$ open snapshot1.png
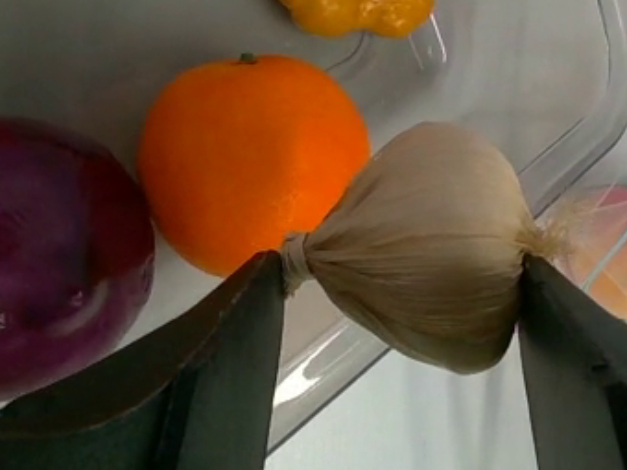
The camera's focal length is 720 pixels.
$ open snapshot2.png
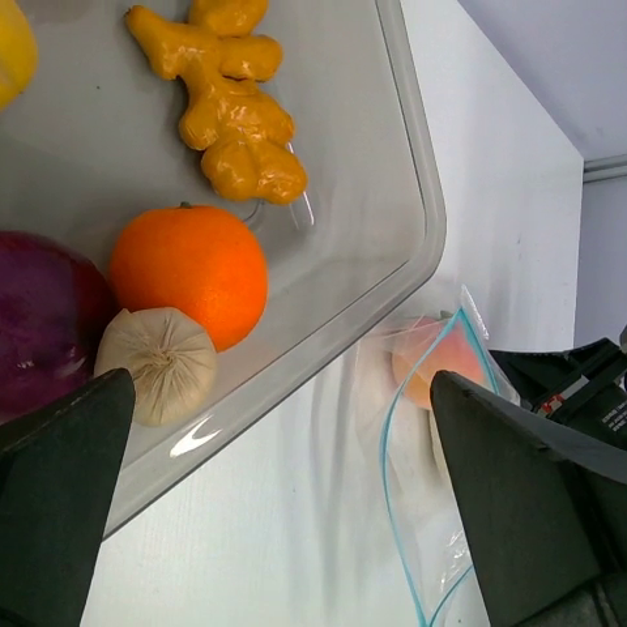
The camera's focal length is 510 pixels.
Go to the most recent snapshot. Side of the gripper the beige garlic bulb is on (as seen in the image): left
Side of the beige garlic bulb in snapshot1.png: right.
